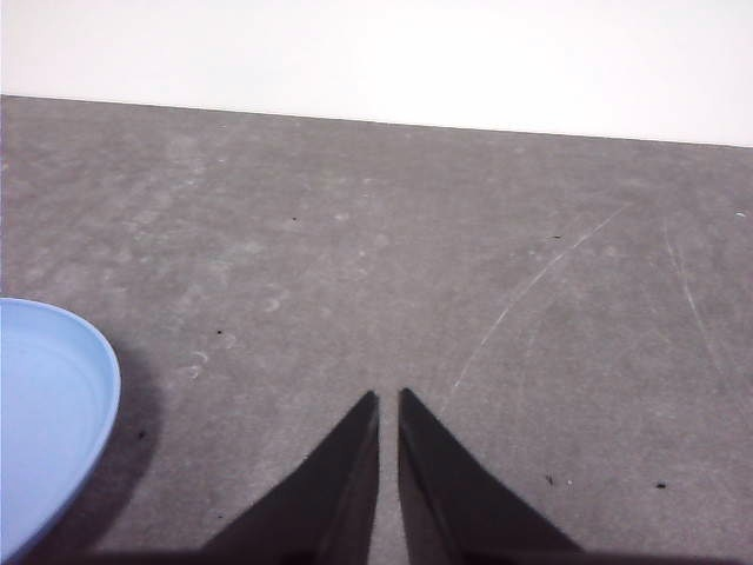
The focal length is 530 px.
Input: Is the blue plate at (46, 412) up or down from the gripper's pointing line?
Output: down
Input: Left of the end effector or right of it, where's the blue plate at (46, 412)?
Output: left
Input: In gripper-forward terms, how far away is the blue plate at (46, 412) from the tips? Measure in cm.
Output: about 11.9 centimetres
